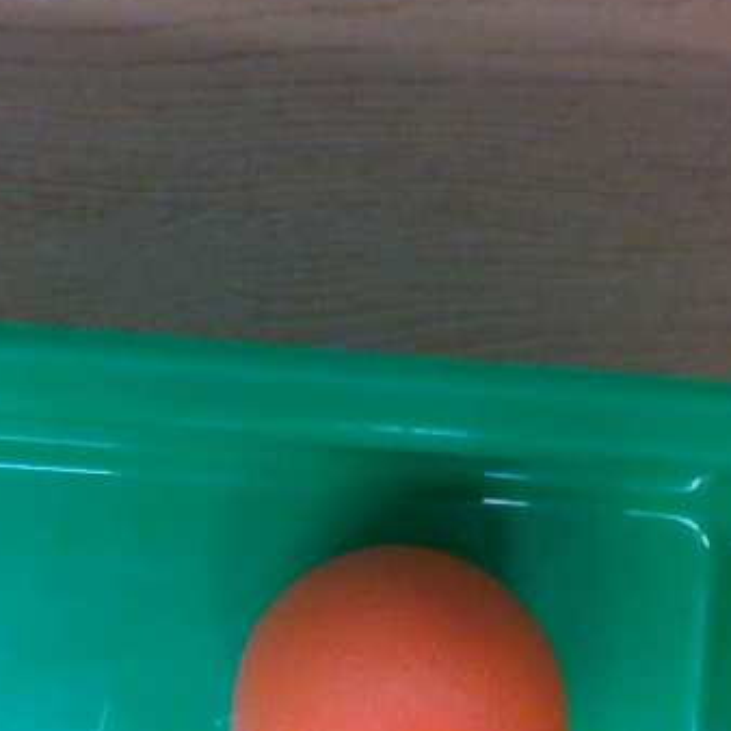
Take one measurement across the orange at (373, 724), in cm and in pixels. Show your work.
Physical size ~ 6.8 cm
Edges: (232, 724), (567, 724)
Apparent size = 567 - 232 = 335 px
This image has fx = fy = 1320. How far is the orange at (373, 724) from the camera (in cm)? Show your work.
Depth = focal length * physical size / apparent size = 1320 * 6.8 / 335 = 26.8 cm
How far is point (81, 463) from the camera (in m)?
0.311
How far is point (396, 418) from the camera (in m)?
0.189
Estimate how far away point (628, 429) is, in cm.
19.1
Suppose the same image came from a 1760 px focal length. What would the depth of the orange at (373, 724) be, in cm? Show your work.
Depth = focal length * physical size / apparent size = 1760 * 6.8 / 335 = 35.7 cm
